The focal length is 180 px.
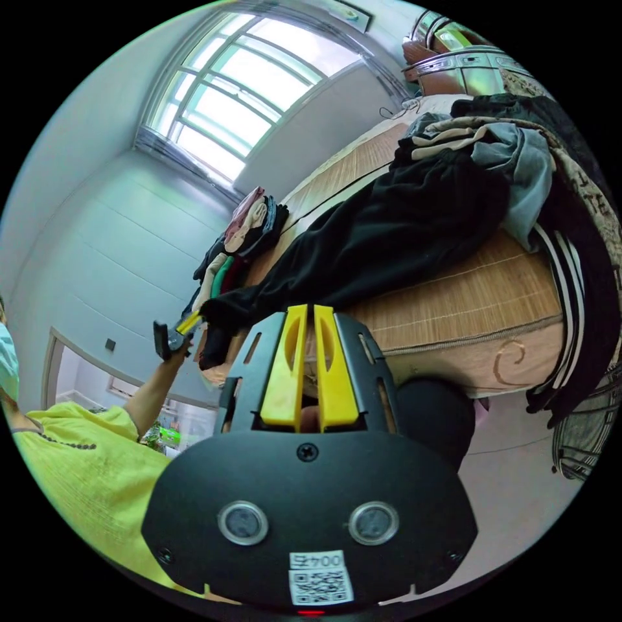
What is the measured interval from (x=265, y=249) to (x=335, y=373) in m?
0.964

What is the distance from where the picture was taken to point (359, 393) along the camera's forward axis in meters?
0.068

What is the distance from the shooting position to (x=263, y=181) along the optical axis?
177.1 cm

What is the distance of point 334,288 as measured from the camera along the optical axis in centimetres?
32.2

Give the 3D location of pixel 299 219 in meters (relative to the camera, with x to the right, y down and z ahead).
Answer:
(-0.066, -0.450, 0.784)

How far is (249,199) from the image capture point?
2.642ft

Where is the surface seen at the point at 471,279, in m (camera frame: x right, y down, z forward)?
(0.207, -0.047, 0.183)

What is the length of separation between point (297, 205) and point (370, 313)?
3.165ft

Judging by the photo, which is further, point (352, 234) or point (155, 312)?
point (155, 312)

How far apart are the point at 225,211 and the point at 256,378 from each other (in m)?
2.677

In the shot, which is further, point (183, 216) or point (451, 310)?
point (183, 216)

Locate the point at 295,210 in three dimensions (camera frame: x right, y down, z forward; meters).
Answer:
(-0.104, -0.585, 0.921)

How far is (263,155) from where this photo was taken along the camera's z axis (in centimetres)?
149.2

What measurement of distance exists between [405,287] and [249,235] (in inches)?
32.41

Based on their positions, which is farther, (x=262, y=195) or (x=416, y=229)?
(x=262, y=195)

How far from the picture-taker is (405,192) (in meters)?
0.242

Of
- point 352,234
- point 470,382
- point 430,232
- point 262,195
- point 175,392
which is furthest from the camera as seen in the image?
point 175,392

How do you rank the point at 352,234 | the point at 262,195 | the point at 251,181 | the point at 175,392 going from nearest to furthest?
the point at 352,234 < the point at 262,195 < the point at 175,392 < the point at 251,181

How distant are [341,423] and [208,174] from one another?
280.8 centimetres

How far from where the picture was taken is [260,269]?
0.858 metres

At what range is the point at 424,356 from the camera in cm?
19.8

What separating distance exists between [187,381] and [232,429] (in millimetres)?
1828

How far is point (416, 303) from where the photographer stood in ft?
0.750
